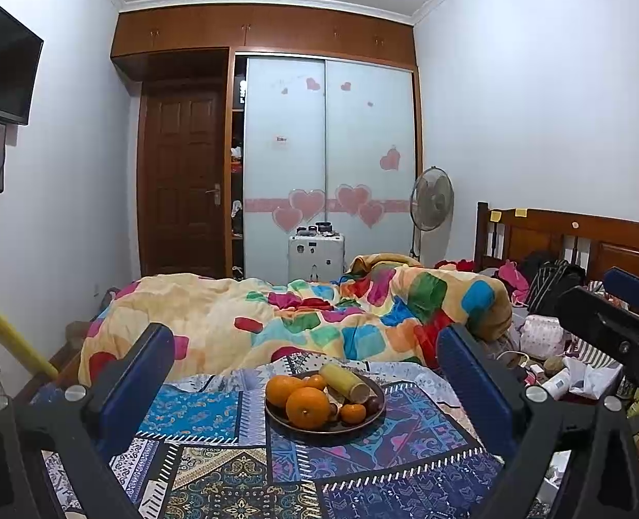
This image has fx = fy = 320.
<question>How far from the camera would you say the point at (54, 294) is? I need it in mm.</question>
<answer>Close to 1322 mm.</answer>
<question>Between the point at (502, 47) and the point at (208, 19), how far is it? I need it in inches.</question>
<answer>Somewhere around 83.8 in.</answer>
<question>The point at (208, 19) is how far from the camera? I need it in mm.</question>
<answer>It's roughly 1844 mm from the lens.</answer>
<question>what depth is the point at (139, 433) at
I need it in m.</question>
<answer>That's 0.377 m.</answer>
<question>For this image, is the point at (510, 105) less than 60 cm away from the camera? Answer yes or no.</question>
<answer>No</answer>
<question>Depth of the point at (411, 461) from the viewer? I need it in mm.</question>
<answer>354 mm or so.</answer>
